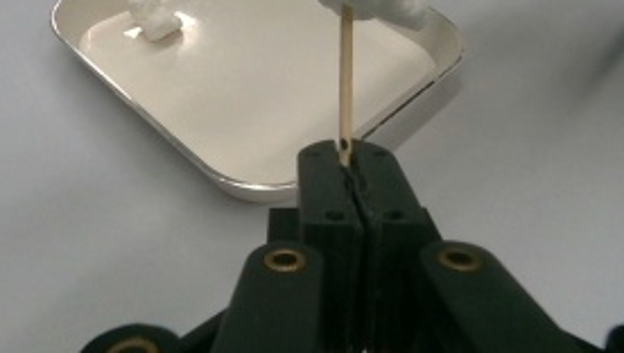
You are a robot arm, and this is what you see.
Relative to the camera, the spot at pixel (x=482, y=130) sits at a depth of 223 millimetres.
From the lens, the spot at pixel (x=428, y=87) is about 206 millimetres away.
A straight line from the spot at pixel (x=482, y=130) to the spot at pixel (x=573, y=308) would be 84 millimetres long.
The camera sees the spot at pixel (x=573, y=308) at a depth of 172 millimetres.
